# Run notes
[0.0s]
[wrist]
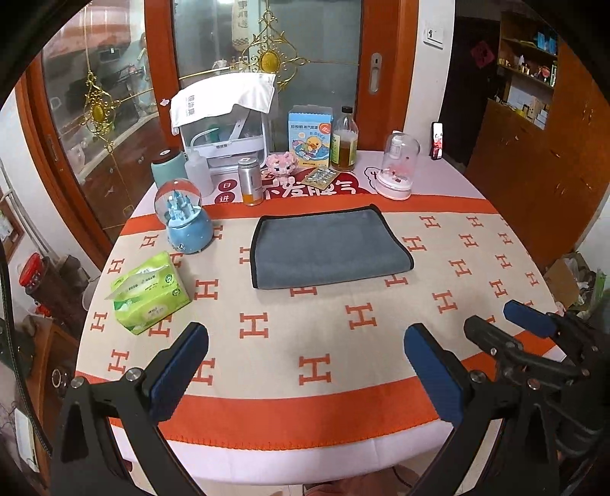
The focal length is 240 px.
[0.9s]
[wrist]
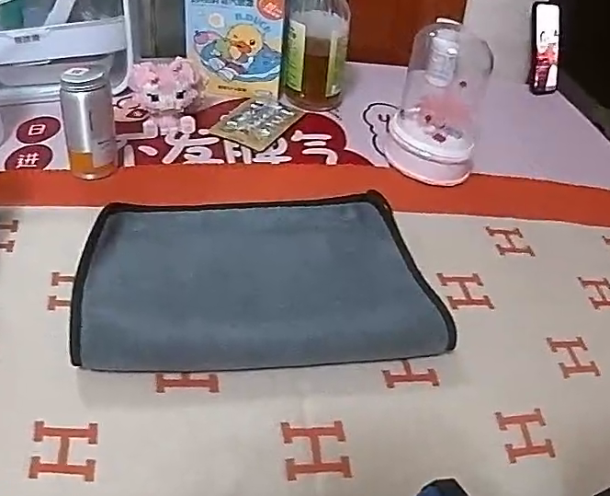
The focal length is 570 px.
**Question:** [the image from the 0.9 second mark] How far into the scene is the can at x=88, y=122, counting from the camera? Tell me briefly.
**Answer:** Close to 20.3 inches.

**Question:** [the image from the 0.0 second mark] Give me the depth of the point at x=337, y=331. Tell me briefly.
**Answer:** Maybe 13.8 inches.

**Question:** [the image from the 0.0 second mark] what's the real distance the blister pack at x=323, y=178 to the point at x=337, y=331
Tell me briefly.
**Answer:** It comes to 17.3 inches.

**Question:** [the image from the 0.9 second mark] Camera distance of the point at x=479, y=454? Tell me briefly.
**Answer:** It's about 15.3 inches away.

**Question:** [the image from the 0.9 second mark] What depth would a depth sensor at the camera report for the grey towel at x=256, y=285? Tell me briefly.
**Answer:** Around 18.1 inches.

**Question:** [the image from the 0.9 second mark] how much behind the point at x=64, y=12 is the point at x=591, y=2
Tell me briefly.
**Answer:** I'd say 84.4 inches.

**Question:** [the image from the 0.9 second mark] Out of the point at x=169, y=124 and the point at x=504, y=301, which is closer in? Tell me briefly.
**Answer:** Going with the point at x=504, y=301.

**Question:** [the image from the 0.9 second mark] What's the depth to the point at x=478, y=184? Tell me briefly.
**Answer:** Looks like 25.5 inches.

